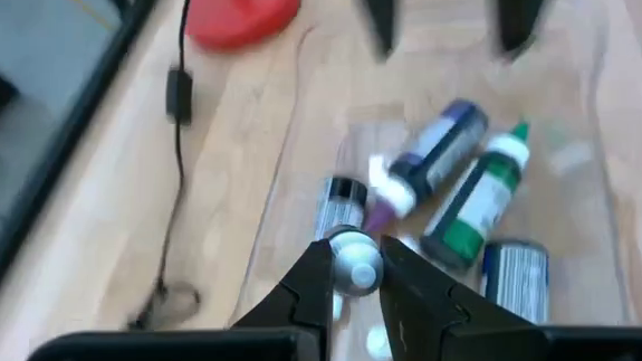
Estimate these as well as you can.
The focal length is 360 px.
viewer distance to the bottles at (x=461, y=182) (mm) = 236
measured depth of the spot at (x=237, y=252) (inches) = 11.1
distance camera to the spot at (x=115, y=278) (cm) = 29.5
